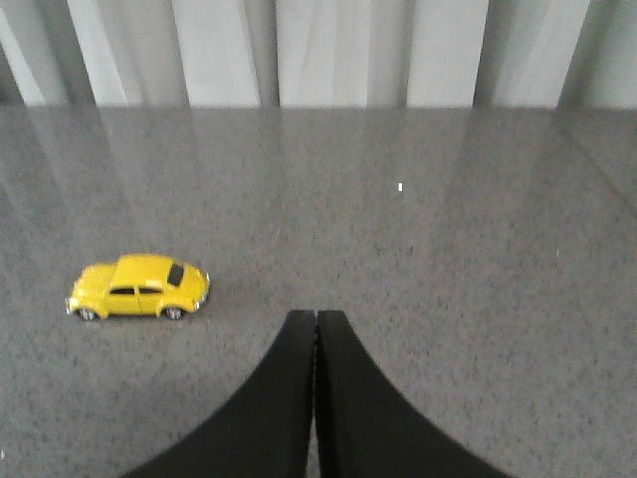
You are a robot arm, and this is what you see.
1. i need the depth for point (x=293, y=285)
17.2in.
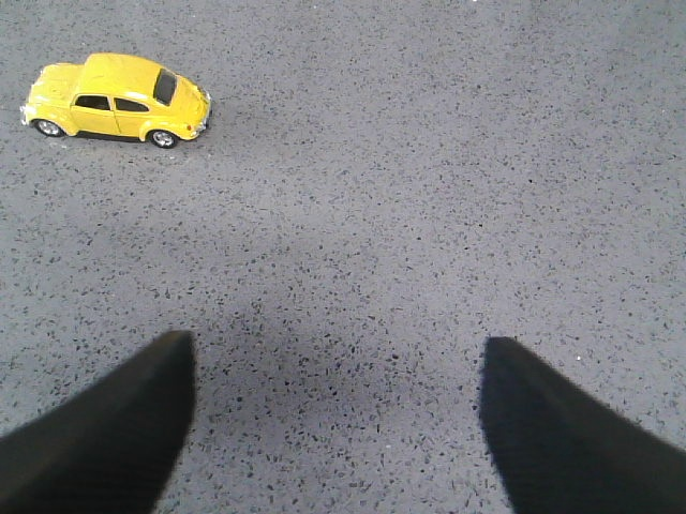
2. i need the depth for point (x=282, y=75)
14.9in.
